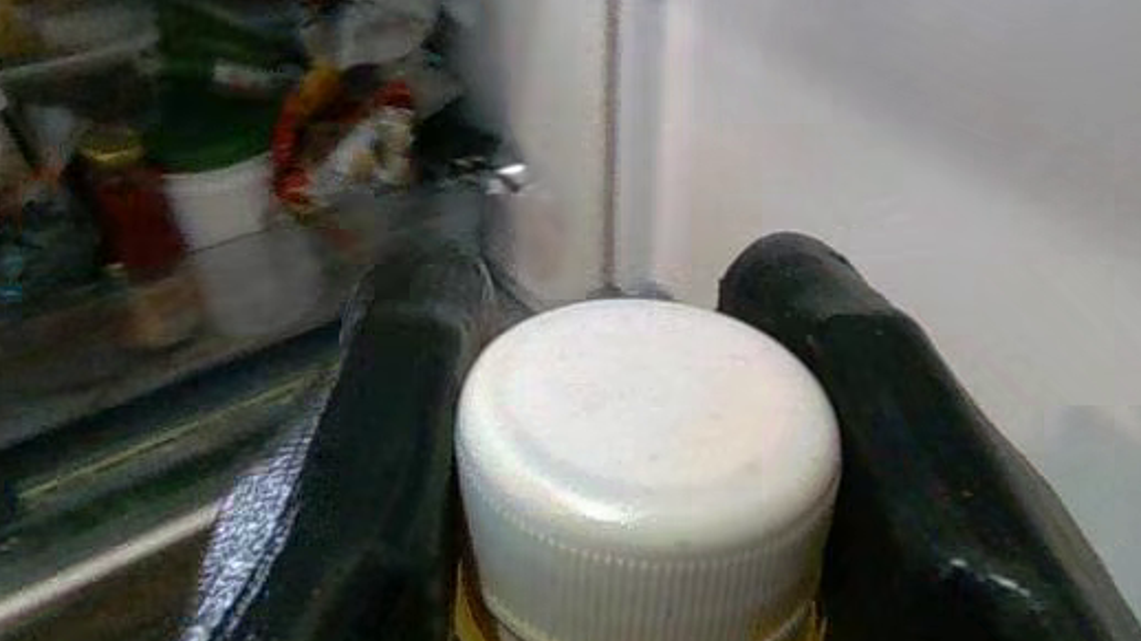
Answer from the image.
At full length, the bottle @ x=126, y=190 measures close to 15.7 cm.
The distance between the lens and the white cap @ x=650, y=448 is 6.3 cm.
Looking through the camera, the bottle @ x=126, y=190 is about 56.8 cm away.
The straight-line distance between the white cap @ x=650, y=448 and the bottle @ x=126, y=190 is 57.7 cm.
